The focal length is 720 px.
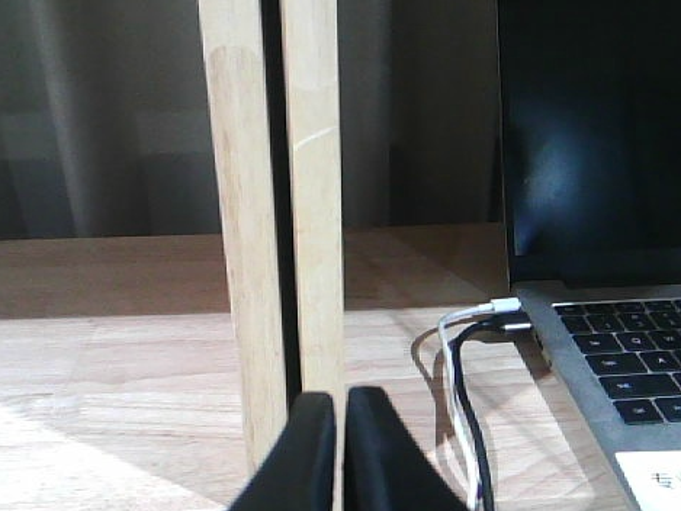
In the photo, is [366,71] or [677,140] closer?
[677,140]

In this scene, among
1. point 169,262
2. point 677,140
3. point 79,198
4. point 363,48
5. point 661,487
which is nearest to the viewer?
point 661,487

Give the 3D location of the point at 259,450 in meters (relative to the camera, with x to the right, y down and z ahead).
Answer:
(-0.033, 0.080, 0.294)

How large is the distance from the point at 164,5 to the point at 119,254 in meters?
0.206

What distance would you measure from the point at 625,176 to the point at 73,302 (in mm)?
375

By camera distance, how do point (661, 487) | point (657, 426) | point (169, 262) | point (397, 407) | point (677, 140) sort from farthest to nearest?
point (169, 262), point (677, 140), point (397, 407), point (657, 426), point (661, 487)

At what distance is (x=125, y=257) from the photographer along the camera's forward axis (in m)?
0.547

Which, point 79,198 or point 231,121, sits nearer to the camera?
point 231,121

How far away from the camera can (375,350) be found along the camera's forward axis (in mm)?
429

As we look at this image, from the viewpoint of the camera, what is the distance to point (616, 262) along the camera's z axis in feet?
1.544

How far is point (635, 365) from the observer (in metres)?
0.387

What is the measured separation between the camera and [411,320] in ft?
1.506

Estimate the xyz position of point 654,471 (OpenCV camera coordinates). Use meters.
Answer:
(0.139, 0.096, 0.319)

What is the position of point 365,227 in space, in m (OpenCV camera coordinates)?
(0.023, -0.026, 0.654)

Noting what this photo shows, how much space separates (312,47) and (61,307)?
1.060 ft

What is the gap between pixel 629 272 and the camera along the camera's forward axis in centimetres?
47.1

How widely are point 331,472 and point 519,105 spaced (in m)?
0.411

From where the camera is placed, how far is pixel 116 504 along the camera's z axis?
322 mm

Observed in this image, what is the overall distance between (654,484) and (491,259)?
9.47 inches

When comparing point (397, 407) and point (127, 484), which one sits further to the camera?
point (397, 407)

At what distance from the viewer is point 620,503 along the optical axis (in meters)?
0.320

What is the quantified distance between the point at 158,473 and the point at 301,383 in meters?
0.097

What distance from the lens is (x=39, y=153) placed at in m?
0.630
